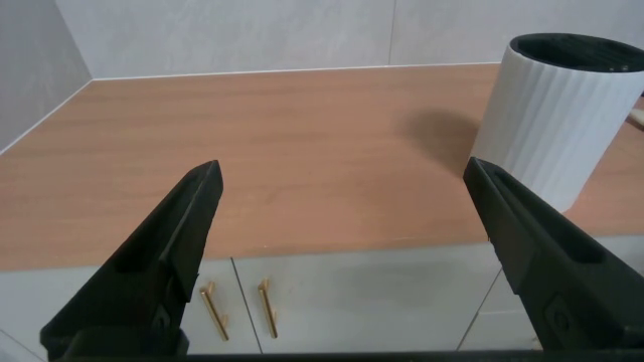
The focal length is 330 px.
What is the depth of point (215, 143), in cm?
58.5
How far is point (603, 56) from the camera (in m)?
0.349
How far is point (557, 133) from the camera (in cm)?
35.3
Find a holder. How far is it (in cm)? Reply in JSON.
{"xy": [558, 115], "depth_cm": 34.3}
